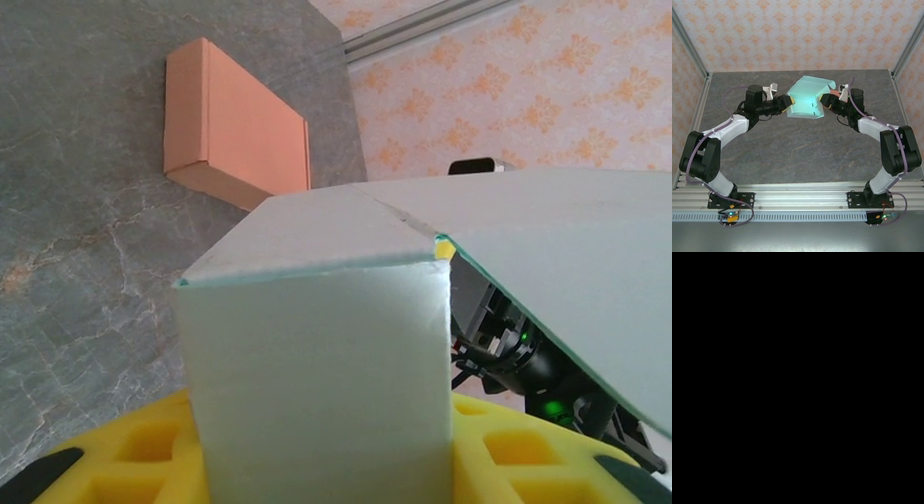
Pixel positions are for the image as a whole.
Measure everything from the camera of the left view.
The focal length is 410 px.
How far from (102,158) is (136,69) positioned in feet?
0.27

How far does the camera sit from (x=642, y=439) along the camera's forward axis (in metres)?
0.30

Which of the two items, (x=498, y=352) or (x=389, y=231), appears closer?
(x=389, y=231)

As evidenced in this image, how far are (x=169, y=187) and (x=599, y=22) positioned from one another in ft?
2.12

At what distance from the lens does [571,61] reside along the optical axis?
1.997 ft

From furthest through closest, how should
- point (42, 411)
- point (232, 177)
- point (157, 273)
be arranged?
point (232, 177) > point (157, 273) > point (42, 411)

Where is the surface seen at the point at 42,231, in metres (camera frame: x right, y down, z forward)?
(-0.160, -0.012, 0.227)

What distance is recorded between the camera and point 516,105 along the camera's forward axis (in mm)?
646

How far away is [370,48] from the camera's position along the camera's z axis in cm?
73.3

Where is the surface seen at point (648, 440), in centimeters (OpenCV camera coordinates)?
(23.5, 13.9, 30.4)

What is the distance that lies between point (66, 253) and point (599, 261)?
261 millimetres

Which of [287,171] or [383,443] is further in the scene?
[287,171]

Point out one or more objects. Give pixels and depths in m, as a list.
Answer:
- orange box [236, 126]: 0.330 m

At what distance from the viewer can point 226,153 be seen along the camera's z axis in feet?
1.03

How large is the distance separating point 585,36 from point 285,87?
1.491ft

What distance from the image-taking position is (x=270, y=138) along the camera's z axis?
0.37m

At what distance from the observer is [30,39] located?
9.32 inches

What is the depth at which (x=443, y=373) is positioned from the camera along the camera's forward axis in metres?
0.06
